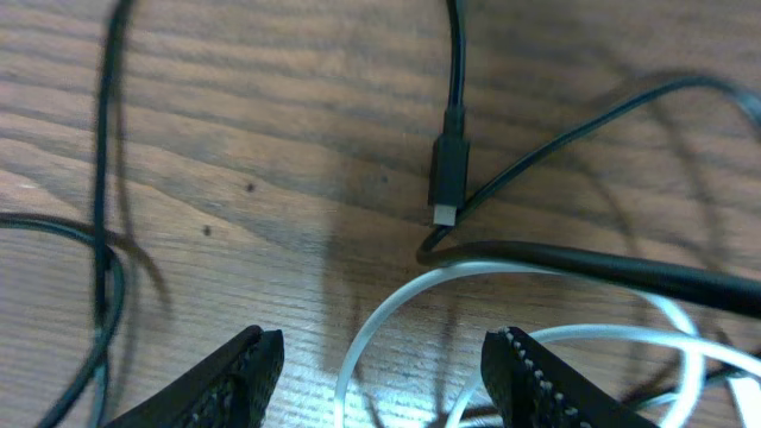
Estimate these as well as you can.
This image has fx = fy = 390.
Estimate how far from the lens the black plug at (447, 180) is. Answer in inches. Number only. 4.7
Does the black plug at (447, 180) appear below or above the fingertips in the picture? above
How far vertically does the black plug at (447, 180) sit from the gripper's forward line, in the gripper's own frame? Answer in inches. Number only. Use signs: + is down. -1.1
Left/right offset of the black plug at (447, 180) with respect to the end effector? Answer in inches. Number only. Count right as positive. 0.8
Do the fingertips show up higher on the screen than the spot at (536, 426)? yes
